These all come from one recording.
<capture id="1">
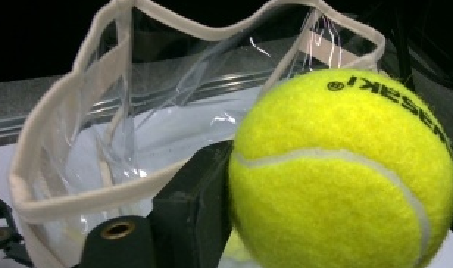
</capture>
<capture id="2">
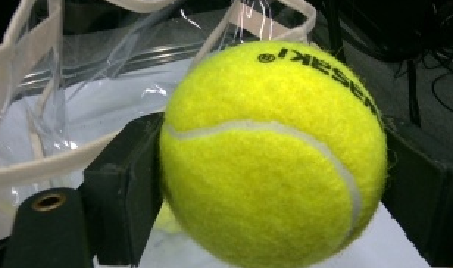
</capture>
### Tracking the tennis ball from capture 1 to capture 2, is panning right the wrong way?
Yes

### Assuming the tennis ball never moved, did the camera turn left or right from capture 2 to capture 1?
Left

